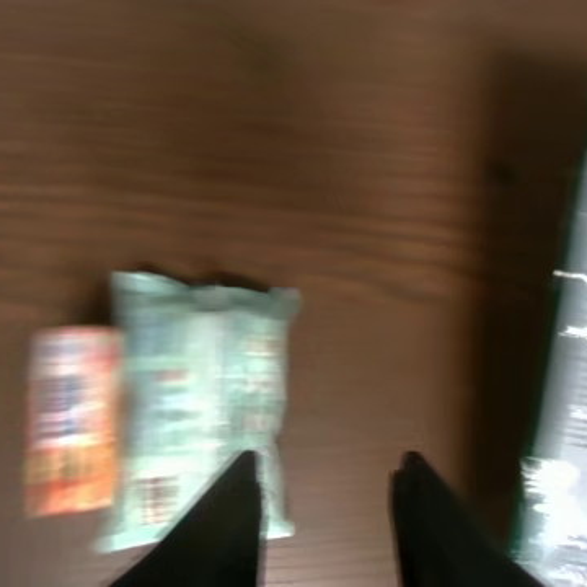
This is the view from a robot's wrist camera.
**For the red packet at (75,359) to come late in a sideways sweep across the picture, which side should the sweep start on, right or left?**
right

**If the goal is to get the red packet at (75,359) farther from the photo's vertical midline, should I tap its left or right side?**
right

